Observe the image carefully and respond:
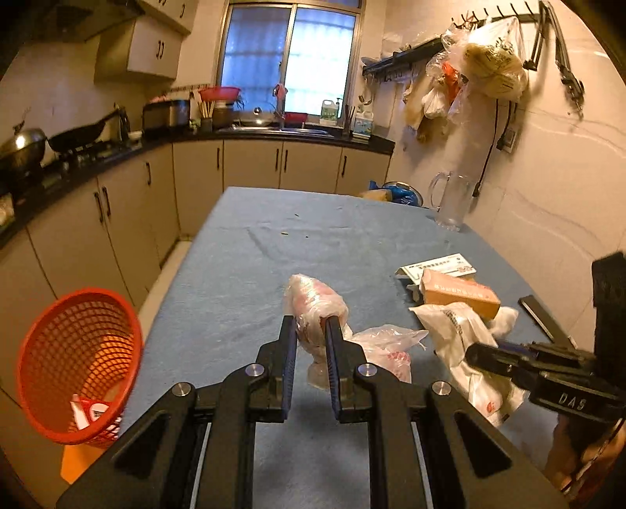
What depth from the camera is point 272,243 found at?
0.378 meters

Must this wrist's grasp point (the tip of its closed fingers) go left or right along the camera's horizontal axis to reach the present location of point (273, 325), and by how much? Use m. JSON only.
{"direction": "left", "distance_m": 0.040}

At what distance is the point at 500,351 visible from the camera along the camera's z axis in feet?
0.400

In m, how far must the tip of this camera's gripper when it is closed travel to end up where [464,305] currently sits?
0.132

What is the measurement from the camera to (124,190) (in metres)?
0.810

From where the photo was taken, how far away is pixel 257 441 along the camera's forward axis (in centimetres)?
14.1

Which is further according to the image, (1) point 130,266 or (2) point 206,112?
(2) point 206,112

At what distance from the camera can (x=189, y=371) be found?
179 mm

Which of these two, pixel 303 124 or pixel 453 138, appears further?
pixel 303 124

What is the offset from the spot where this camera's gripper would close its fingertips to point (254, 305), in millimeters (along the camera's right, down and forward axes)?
(-64, 16, 133)

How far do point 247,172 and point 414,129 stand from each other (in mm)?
1015

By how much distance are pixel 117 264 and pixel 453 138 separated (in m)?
1.593

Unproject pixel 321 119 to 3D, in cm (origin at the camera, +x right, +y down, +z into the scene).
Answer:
(8.6, -118.0, 176.1)

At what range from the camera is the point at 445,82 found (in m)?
0.671

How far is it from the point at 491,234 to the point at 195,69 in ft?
7.431

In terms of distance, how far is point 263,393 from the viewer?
7.2cm

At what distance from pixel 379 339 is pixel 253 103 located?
6.970 ft

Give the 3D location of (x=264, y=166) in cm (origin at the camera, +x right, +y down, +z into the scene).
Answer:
(-29.2, -58.6, 140.1)

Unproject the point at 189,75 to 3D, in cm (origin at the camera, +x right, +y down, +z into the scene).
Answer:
(-101.1, -152.7, 134.9)

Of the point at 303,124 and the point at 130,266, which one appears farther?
the point at 303,124

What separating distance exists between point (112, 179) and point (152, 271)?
642mm

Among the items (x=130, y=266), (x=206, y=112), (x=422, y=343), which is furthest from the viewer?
(x=206, y=112)

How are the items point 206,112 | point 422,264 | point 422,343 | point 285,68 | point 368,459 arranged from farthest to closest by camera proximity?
point 285,68, point 206,112, point 422,264, point 422,343, point 368,459

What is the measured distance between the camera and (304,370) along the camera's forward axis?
205 mm

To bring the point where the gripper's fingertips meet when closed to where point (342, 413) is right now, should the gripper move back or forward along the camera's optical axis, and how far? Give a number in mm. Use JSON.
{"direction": "back", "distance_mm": 67}

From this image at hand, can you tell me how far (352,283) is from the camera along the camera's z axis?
324 millimetres

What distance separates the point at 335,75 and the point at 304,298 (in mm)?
2195
